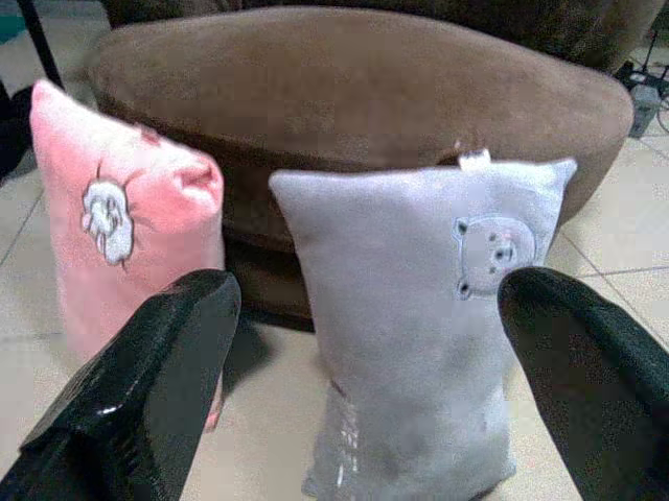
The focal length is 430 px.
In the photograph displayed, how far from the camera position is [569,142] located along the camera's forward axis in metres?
0.49

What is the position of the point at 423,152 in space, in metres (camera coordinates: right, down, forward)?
(0.088, -0.100, 0.432)

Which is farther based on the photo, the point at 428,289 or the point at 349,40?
the point at 349,40

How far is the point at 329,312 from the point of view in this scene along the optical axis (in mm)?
408

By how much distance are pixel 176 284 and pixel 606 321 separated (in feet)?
0.27

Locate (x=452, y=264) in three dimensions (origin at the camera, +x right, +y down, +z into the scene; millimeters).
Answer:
(101, 12, 372)

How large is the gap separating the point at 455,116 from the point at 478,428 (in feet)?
1.08

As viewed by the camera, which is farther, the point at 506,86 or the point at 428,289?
the point at 506,86

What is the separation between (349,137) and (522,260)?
0.20 m

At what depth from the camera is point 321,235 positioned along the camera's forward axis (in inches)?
15.24

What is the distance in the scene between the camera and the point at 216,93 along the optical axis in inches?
18.06

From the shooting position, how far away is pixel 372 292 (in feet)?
1.25

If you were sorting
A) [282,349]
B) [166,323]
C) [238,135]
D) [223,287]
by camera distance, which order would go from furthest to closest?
1. [282,349]
2. [238,135]
3. [223,287]
4. [166,323]

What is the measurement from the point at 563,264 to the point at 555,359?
919 millimetres

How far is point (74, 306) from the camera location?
19.36 inches

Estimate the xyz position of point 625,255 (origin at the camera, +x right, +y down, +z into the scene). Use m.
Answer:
(0.627, 0.008, 0.916)

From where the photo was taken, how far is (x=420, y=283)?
1.226 feet

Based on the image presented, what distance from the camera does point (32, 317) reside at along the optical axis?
27.43 inches

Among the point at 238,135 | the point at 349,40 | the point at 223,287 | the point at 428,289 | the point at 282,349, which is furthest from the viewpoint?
the point at 282,349

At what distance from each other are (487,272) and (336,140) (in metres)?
0.20

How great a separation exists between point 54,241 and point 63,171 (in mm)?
94

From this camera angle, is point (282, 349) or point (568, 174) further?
point (282, 349)

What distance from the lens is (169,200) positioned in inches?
15.05
